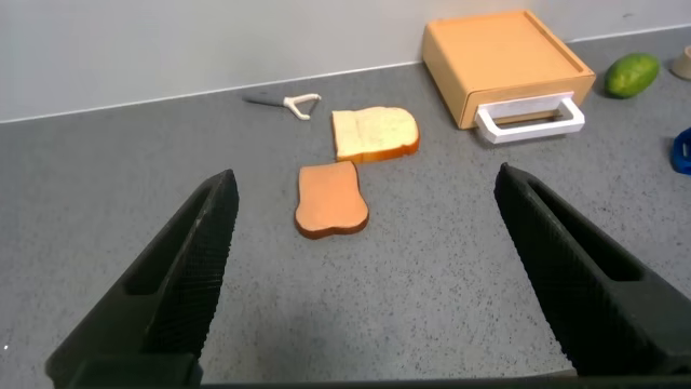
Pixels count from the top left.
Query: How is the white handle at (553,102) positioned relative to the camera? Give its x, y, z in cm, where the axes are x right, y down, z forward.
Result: (32.6, -13.9, 52.7)
